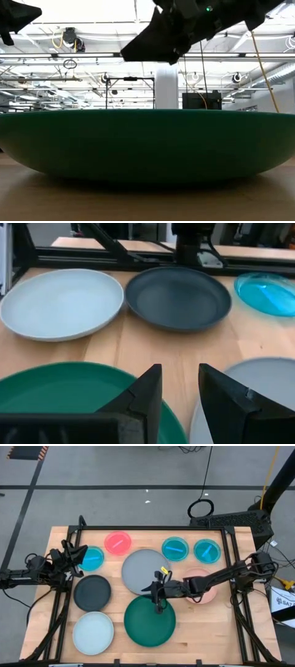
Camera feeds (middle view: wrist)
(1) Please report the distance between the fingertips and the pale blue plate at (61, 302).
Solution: The separation between the fingertips and the pale blue plate at (61, 302) measures 33.3cm.
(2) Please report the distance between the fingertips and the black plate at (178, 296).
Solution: The separation between the fingertips and the black plate at (178, 296) measures 30.3cm.
